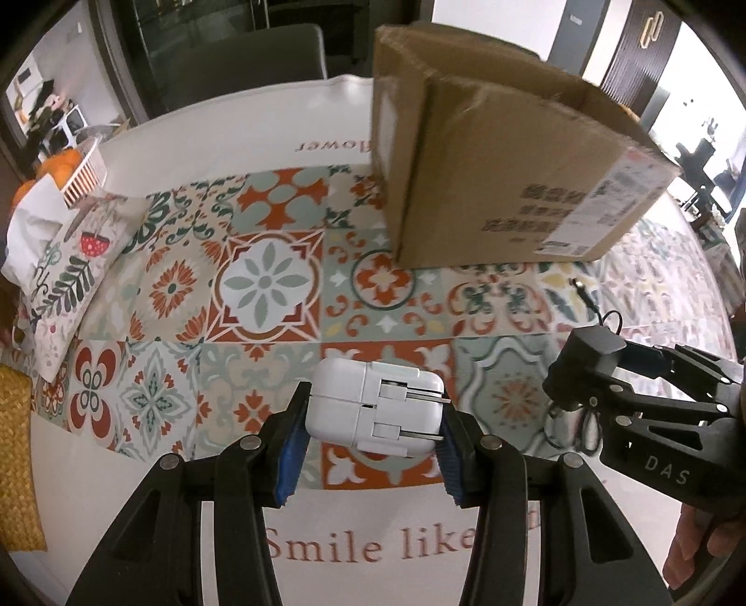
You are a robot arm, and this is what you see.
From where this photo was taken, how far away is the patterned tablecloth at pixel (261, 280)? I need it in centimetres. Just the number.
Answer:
21.5
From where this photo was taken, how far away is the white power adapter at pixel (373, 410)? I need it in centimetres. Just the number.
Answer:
8.5
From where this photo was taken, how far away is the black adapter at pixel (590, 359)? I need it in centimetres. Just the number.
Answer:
11.8
